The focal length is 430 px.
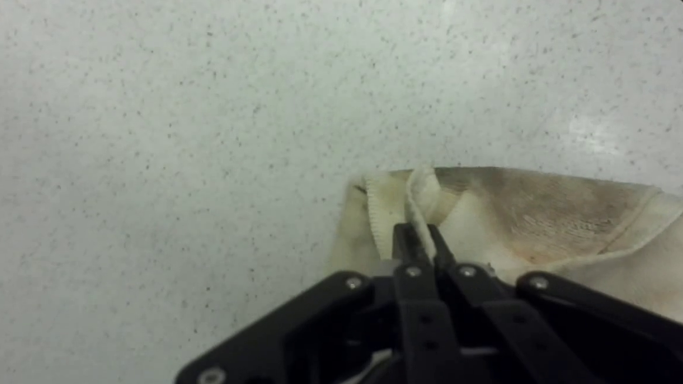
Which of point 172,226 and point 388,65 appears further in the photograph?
point 172,226

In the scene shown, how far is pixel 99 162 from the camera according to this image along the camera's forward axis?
25.6 cm

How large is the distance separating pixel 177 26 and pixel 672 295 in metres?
0.29

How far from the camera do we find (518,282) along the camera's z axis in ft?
0.40

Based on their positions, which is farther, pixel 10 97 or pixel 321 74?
pixel 10 97

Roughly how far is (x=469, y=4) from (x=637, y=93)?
0.10m

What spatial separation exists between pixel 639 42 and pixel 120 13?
277 mm

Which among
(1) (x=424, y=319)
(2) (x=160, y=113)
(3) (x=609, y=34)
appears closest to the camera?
(1) (x=424, y=319)

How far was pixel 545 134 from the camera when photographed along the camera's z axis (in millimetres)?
228

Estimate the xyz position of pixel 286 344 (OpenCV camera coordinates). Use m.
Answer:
(-0.012, 0.034, 0.096)

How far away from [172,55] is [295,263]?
0.452 ft

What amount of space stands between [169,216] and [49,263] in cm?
8.7

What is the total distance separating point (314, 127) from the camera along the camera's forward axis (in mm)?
240

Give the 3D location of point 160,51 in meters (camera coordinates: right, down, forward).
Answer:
(-0.103, -0.080, 0.244)

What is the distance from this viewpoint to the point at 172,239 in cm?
25.6

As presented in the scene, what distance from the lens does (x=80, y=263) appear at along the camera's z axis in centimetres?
26.4

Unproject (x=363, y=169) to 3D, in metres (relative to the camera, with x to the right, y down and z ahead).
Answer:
(0.012, -0.012, 0.240)

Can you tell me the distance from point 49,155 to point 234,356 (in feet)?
0.77

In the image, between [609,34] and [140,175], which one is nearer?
[609,34]

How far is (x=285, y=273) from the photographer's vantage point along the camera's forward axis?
251 mm

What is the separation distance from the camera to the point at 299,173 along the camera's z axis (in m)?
0.24

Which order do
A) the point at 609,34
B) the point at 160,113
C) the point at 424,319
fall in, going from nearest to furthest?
1. the point at 424,319
2. the point at 609,34
3. the point at 160,113

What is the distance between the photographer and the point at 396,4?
0.748 feet
